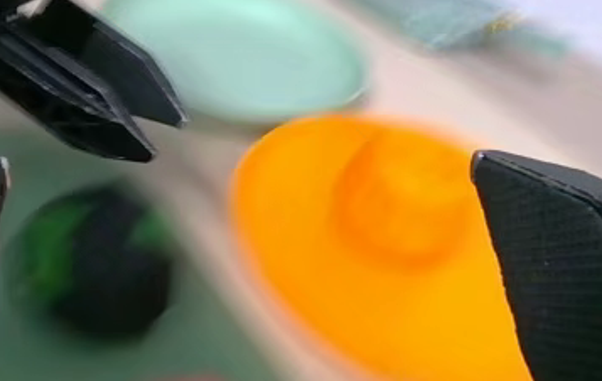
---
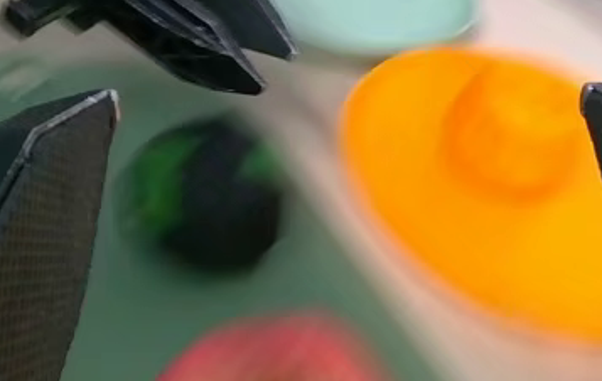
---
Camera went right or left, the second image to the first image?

right

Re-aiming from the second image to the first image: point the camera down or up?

up

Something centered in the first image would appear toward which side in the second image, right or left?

right

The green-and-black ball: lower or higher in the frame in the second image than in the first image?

higher

